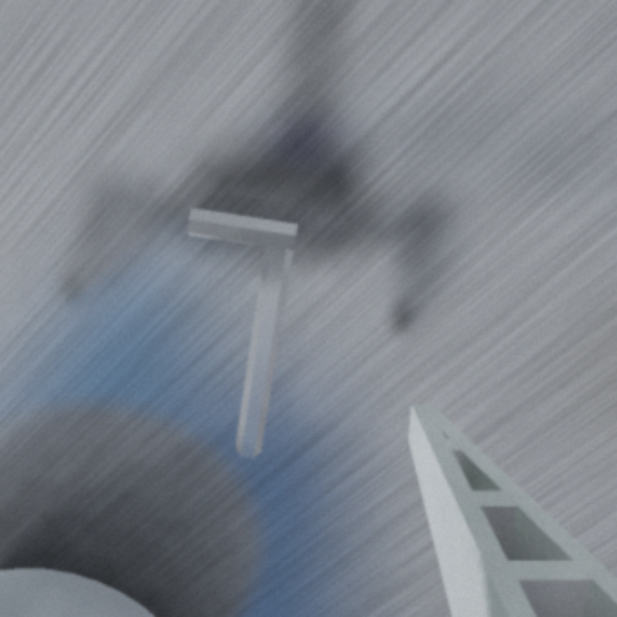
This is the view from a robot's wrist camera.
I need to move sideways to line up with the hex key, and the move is 0.015 m to the right.
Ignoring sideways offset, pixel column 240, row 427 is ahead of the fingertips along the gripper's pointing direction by 0.023 m.
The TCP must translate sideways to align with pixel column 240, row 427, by 0.009 m to the right.
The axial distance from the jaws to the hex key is 0.021 m.
